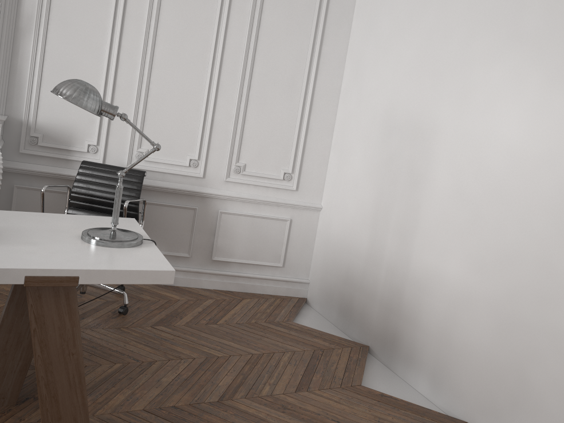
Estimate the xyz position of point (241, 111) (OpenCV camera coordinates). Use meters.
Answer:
(-0.32, -0.79, 3.94)

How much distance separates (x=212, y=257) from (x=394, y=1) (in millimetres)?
2385

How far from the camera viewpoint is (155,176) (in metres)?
3.92

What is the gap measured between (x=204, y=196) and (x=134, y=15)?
146cm

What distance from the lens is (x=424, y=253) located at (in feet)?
10.3

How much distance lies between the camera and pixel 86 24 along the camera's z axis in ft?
11.9

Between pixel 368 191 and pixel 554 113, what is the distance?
4.83ft

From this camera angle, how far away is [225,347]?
3.19 meters

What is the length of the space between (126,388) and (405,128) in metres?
2.26

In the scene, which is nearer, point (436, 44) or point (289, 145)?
point (436, 44)

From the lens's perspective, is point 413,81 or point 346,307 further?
point 346,307

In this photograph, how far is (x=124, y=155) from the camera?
385 centimetres

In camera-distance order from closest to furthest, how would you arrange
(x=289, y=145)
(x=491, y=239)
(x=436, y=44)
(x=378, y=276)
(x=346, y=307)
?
(x=491, y=239) < (x=436, y=44) < (x=378, y=276) < (x=346, y=307) < (x=289, y=145)

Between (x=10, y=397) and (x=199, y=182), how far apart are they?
2.07 meters

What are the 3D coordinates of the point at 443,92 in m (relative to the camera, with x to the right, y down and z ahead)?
(0.99, -0.73, 3.04)

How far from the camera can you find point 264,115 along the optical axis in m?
3.98

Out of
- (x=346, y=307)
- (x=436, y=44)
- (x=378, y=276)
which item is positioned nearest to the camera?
(x=436, y=44)

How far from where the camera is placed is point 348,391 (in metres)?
2.90

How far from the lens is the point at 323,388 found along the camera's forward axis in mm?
2885

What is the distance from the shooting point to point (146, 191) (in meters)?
3.93

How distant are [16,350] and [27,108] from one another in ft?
6.77

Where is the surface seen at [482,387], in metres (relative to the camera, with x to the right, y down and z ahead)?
(1.04, 0.91, 2.71)

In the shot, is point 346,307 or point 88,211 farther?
point 346,307
